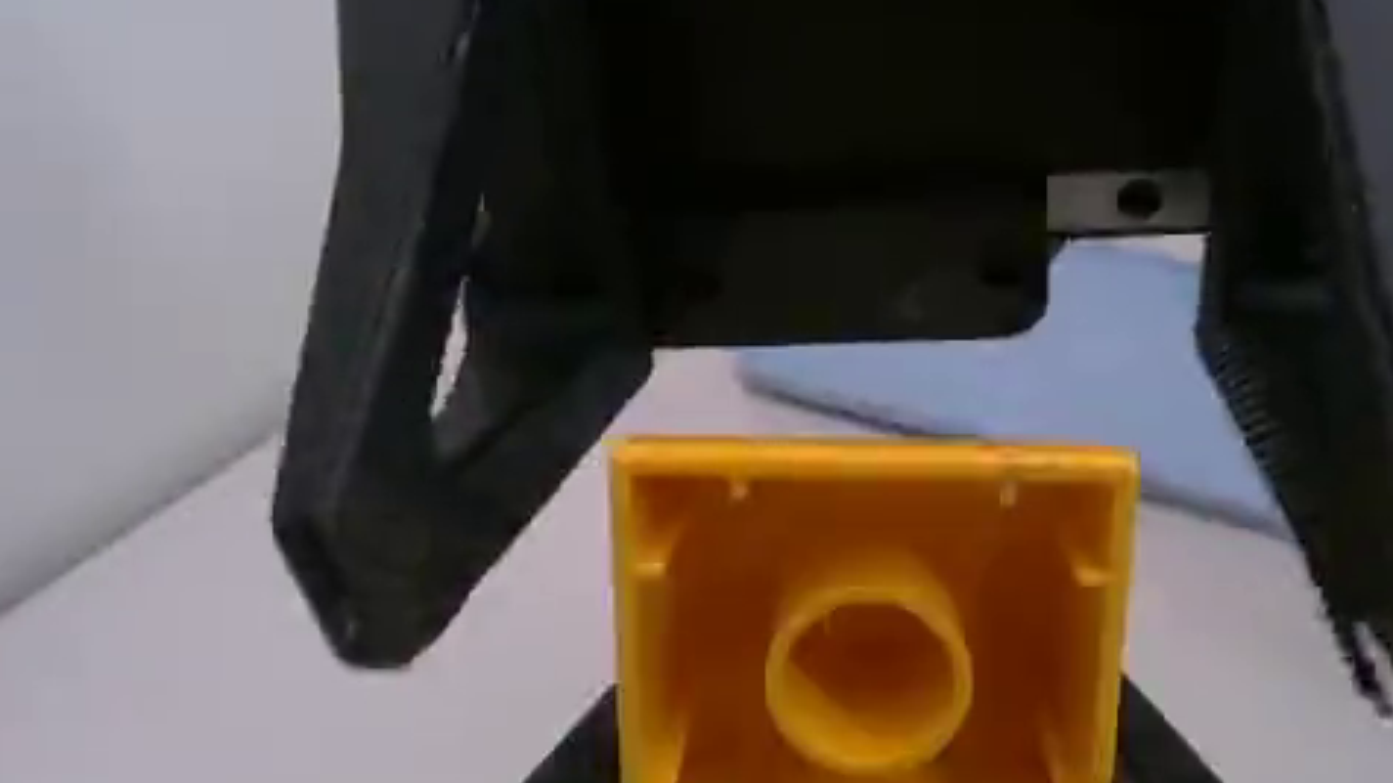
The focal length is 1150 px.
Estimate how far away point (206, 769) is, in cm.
39.0
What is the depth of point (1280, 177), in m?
0.108
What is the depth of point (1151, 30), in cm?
12.7
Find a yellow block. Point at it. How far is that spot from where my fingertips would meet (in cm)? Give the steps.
Where the fingertips would meet: pixel (866, 731), depth ~ 9.5 cm
Yellow block: pixel (872, 629), depth ~ 8.3 cm
Forward = object depth - fingertip depth = 8.3 - 9.5 = -1.2 cm
Right of the fingertips ~ 0.0 cm
Down from the fingertips ~ -1.2 cm
Distance = sqrt(forward**2 + right**2 + down**2) = sqrt((-1.2)**2 + 0.0**2 + (-1.2)**2) = 1.7 cm
